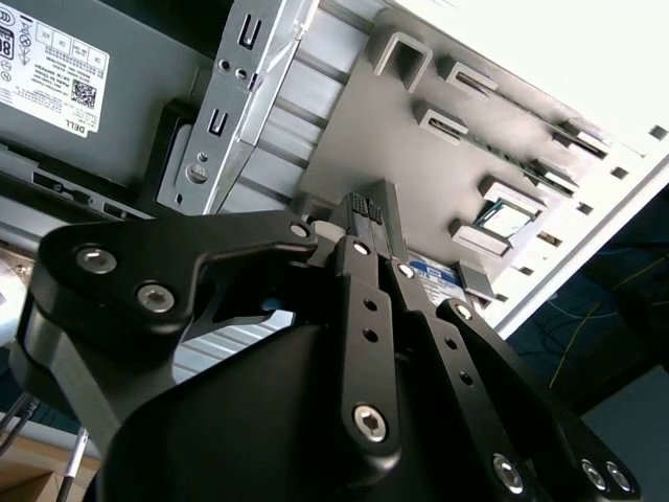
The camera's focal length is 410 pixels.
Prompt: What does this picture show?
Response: A black robotic gripper is reaching into an open metal computer case.

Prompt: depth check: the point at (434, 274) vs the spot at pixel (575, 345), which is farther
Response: The spot at pixel (575, 345).

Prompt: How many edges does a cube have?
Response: Twelve edges

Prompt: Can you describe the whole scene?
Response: A black mechanical gripper with silver screws fills the lower part of the view, over an open grey metal computer case. A part with a white Dell label is at the upper left, and the case panel has raised metal tabs. Some cables are visible in the dark area on the right.

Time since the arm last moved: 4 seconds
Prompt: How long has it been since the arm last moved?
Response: 4 seconds

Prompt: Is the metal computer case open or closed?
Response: It is open, with its inside showing.

